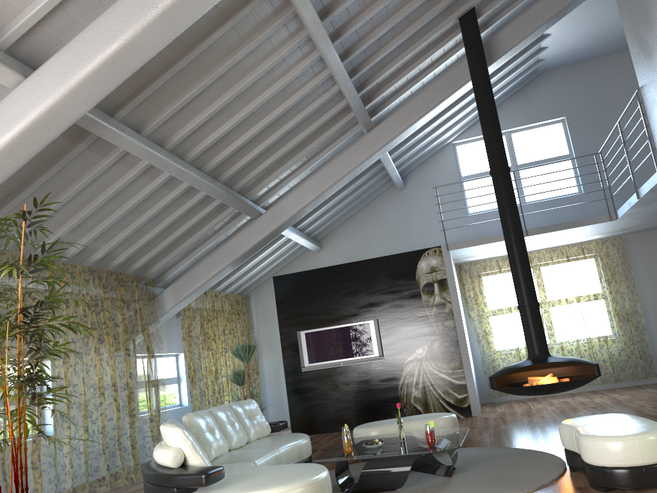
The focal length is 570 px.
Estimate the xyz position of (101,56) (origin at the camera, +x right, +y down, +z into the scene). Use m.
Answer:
(-1.50, -1.26, 3.77)

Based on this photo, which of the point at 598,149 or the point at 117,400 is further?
the point at 117,400

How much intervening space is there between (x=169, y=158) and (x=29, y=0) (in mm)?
2158

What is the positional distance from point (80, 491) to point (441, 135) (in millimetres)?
8558

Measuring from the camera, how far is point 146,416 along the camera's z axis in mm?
11557

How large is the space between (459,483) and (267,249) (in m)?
6.27

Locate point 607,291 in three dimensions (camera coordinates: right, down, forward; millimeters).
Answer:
(7331, 1173, 14962)

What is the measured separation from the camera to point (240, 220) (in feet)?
27.4

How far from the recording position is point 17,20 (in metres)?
3.80

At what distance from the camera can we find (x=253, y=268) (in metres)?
10.5

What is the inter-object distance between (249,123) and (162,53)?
1.74 meters

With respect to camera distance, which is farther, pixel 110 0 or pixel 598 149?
pixel 598 149

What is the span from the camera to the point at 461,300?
33.9ft

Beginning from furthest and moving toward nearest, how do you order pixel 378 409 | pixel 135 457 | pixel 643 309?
pixel 135 457 → pixel 643 309 → pixel 378 409

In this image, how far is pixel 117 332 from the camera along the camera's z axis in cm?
1131

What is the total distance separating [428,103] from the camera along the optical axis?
768cm

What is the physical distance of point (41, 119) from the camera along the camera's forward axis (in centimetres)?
389

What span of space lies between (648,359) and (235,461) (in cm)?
1323

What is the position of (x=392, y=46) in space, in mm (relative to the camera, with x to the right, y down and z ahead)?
(760, -2379, 6773)

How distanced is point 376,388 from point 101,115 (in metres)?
5.86

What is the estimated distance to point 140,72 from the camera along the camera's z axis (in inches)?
192

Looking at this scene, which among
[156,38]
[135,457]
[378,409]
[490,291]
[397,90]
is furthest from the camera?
[490,291]

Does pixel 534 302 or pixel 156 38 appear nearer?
pixel 156 38
